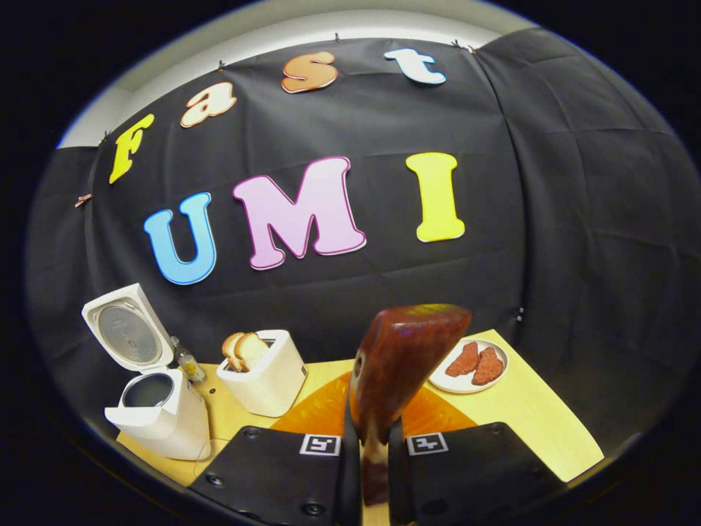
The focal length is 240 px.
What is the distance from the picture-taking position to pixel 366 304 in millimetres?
702

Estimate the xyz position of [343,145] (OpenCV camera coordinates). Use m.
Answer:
(-0.028, -0.390, 0.603)

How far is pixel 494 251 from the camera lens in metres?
0.684

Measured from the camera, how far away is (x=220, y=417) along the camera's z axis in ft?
1.320

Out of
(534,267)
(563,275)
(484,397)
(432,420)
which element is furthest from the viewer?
(534,267)

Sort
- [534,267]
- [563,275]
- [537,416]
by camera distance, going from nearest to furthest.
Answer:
[537,416] → [563,275] → [534,267]

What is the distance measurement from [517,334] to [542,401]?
59.1 cm

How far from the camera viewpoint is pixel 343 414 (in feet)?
0.281

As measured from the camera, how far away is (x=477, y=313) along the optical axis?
72.8 centimetres

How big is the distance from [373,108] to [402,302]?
70.6 cm

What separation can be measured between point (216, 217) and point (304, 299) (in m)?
0.406

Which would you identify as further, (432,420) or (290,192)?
(290,192)

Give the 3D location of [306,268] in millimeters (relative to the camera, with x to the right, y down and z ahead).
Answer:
(-129, 18, 675)

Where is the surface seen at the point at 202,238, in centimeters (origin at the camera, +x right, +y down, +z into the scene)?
(-47.9, -9.2, 64.2)

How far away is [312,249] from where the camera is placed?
0.664 meters

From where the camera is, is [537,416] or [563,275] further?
[563,275]

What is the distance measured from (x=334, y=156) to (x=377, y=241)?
30.9 cm

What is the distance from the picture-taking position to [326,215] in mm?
646

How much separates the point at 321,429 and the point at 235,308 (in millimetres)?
728

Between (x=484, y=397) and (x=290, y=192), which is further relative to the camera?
(x=290, y=192)

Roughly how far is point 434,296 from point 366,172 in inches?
18.92

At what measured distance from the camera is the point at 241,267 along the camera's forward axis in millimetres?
668

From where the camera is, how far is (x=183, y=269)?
652 mm
